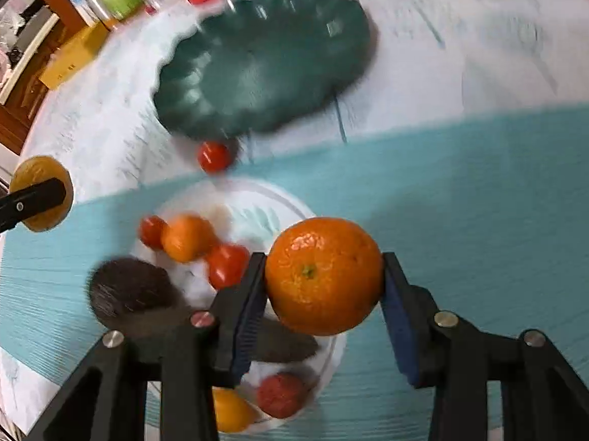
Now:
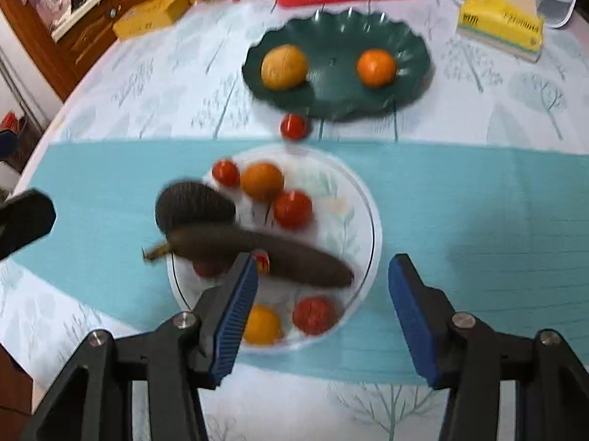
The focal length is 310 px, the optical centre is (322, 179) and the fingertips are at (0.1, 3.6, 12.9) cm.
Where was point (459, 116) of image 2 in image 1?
[421, 84]
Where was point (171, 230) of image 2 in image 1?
[109, 323]
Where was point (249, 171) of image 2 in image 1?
[173, 229]
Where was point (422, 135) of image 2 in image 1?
[377, 124]
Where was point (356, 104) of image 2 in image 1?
[285, 106]
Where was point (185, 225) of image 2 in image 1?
[118, 319]
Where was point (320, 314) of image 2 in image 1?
[291, 389]
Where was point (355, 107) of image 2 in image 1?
[282, 112]
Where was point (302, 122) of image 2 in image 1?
[222, 147]
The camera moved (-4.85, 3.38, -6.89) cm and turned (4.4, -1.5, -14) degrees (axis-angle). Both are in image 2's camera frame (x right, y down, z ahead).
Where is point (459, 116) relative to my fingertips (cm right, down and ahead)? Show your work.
Same point in image 1: (421, 84)
Lens distortion: too large to triangulate
Depth by eye ≈ 32.2 cm
Right of the camera ≈ 15.5 cm
Down from the camera ≈ -7.2 cm
Offset = (right, down, depth) - fingertips = (15.5, -7.2, 32.2) - (0.1, 3.6, 12.9) = (15.4, -10.8, 19.3) cm
Between the fingers? no
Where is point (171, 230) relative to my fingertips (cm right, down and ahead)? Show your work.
Same point in image 1: (109, 323)
Lens distortion: too large to triangulate
Depth by eye ≈ 23.2 cm
Right of the camera ≈ -12.4 cm
Down from the camera ≈ 4.2 cm
Offset = (right, down, depth) - fingertips = (-12.4, 4.2, 23.2) - (0.1, 3.6, 12.9) = (-12.5, 0.6, 10.3) cm
Between the fingers? no
